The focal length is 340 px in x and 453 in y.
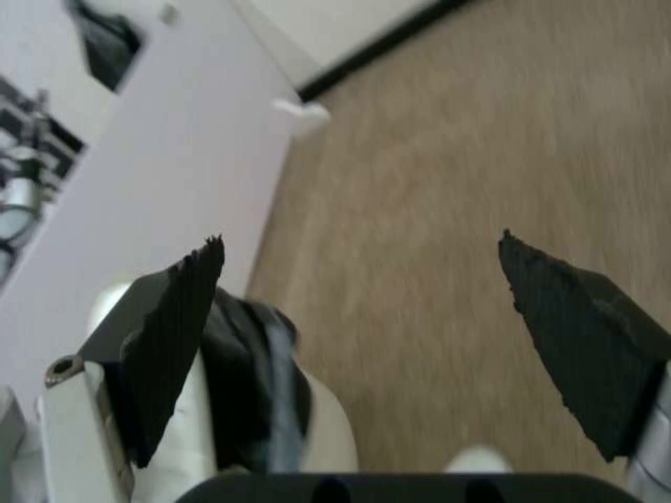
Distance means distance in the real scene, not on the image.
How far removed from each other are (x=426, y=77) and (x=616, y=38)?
1.087 ft

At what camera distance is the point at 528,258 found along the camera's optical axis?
104mm

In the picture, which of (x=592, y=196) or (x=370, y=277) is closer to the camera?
(x=592, y=196)

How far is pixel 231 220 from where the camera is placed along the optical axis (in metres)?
0.844

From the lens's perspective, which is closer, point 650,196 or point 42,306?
point 650,196

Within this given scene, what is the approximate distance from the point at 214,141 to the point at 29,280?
0.428 meters

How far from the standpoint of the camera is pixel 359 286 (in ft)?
2.048

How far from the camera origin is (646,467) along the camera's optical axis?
0.068m

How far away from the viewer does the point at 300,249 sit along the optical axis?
0.797m

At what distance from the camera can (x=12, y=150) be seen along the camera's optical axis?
0.846 metres

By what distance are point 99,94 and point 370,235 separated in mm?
1377

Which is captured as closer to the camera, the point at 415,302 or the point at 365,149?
the point at 415,302

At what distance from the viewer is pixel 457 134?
618mm

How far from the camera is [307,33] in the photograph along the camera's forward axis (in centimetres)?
93.5

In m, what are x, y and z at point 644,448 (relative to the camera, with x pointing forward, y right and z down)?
(0.068, 0.062, 0.029)

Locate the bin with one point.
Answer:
[262, 391]

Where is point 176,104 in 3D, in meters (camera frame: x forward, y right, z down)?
(0.779, -0.368, -0.259)

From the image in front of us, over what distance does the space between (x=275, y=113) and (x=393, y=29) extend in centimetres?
37.4
